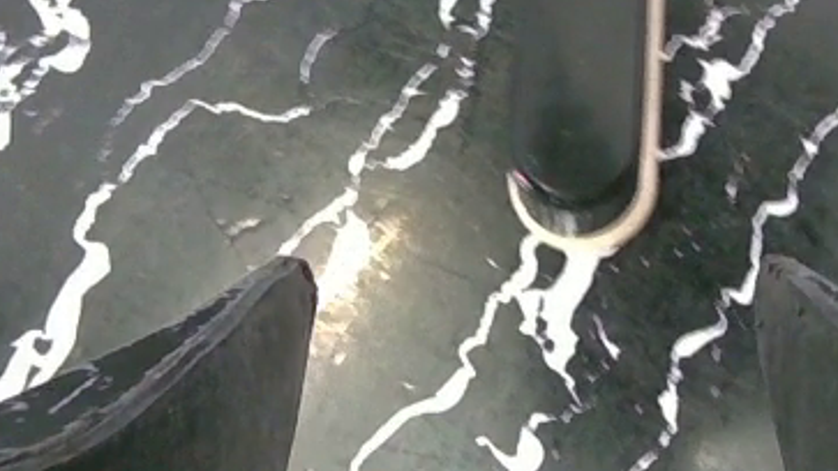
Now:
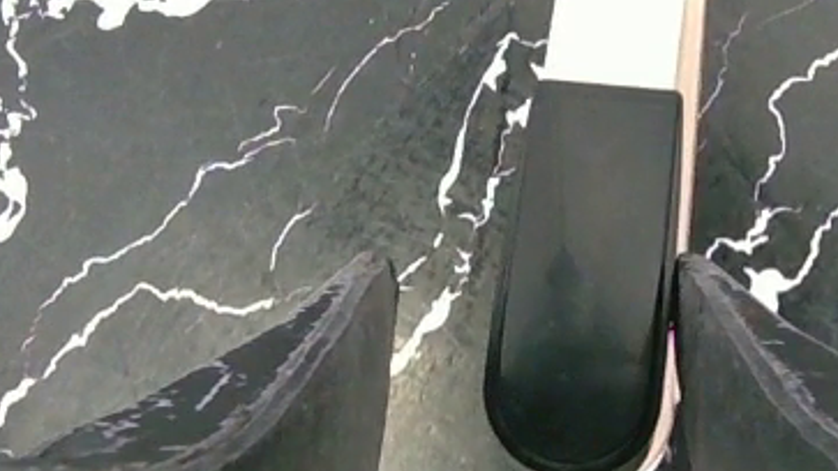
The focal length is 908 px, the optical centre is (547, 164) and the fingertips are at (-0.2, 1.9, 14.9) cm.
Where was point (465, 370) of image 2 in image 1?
[473, 157]
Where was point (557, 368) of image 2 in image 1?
[560, 125]
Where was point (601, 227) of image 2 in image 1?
[591, 20]
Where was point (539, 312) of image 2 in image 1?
[543, 85]
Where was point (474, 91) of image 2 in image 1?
out of view
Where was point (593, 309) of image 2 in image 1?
[586, 81]
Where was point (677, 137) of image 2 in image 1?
out of view
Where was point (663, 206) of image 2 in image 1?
[638, 4]
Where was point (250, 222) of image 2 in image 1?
[283, 44]
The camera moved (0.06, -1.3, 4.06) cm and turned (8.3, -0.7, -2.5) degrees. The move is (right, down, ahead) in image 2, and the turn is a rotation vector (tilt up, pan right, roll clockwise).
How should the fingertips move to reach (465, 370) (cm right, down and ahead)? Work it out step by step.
In image 1: (473, 157)
Lens distortion: small
Without the rotation = (473, 157) rotated by (-8.3, 0.7, 2.5) degrees = (481, 286)
Disparity in y = 286 - 370 = -84 px
Pixels from centre = 286 - 164 = 122 px
Depth = (focal length × move down - pixels from centre × move ahead) / disparity = (908 × (-1.3) - 122 × 4.06) / (-84) = (-1180.4 - 495.32) / (-84) = -1675.72 / (-84) = 19.9 cm
Right of the camera = (x - centre x) × depth / focal length = (465 - 547) × 19.9 / 908 = -1.8 cm
Down from the camera = (y - centre y) × depth / focal length = (370 - 164) × 19.9 / 908 = 4.5 cm
From the fingertips = (right, down, depth) - fingertips = (-1.8, 4.5, 19.9) - (-0.2, 1.9, 14.9) = (-1.6, 2.6, 5.0) cm
Between the fingers? no
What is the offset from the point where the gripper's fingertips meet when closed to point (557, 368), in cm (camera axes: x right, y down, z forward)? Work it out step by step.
In image 1: (560, 125)
Lens distortion: small
Without the rotation = (560, 125) rotated by (-8.3, 0.7, 2.5) degrees = (570, 258)
Disparity in y = 258 - 368 = -110 px
Pixels from centre = 258 - 164 = 94 px
Depth = (focal length × move down - pixels from centre × move ahead) / disparity = (908 × (-1.3) - 94 × 4.06) / (-110) = (-1180.4 - 381.64) / (-110) = -1562.04 / (-110) = 14.2 cm
Right of the camera = (x - centre x) × depth / focal length = (557 - 547) × 14.2 / 908 = 0.2 cm
Down from the camera = (y - centre y) × depth / focal length = (368 - 164) × 14.2 / 908 = 3.2 cm
From the fingertips = (right, down, depth) - fingertips = (0.2, 3.2, 14.2) - (-0.2, 1.9, 14.9) = (0.4, 1.3, -0.7) cm
Between the fingers? yes
